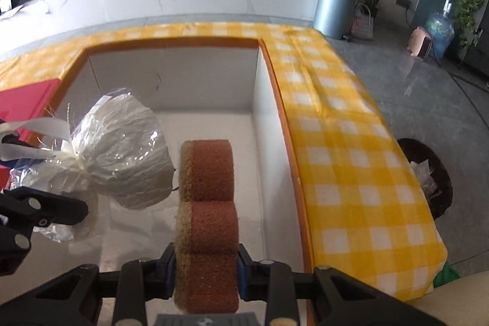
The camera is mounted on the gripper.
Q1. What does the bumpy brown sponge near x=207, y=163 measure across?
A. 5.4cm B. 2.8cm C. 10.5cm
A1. B

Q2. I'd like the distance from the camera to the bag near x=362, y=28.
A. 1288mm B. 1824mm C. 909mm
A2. A

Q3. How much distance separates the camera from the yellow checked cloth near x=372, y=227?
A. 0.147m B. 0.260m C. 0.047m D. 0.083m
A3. B

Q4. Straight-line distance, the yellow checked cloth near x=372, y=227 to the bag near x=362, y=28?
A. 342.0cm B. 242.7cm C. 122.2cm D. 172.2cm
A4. D

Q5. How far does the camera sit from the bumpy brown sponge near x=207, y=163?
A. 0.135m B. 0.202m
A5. A

